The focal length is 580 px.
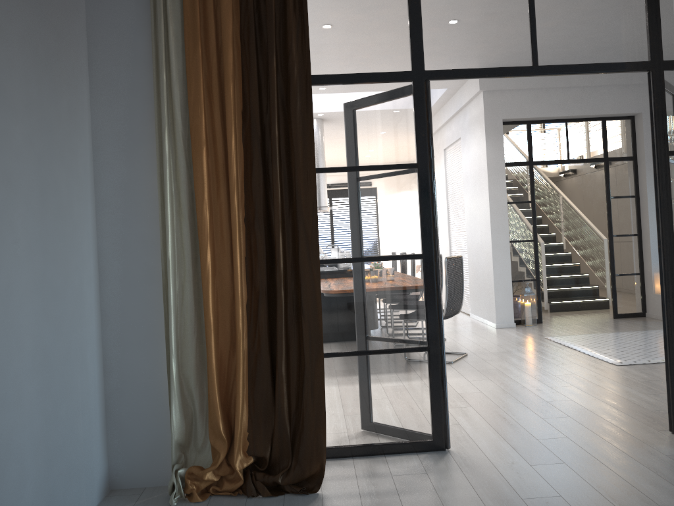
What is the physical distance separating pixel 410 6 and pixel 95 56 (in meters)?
1.73

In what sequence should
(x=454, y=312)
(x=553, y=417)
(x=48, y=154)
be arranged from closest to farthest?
(x=48, y=154) < (x=553, y=417) < (x=454, y=312)

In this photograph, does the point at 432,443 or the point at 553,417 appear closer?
the point at 432,443

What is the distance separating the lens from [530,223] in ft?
25.5

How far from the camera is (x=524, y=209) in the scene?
306 inches

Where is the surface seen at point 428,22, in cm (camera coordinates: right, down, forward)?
(52, -123, 332)

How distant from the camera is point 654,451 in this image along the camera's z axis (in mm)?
3105

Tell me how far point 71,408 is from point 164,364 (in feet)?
1.72

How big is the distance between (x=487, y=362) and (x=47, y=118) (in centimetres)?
436

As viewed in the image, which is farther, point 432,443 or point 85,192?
point 432,443

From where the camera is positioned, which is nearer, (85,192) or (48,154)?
(48,154)

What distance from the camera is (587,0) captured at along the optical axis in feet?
11.0

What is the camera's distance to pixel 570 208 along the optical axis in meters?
9.98

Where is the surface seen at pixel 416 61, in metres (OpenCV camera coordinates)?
(0.45, -1.00, 3.31)

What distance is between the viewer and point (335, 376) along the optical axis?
3272 mm

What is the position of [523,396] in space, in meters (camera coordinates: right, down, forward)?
(1.38, 1.17, 4.30)

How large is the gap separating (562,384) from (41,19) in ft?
13.9

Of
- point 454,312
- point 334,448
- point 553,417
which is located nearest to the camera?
point 334,448

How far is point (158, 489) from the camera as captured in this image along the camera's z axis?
2.96 metres

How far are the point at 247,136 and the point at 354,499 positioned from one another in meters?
1.84

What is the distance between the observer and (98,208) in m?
3.01

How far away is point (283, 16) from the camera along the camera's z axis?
2978 mm

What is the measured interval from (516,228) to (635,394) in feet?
12.5
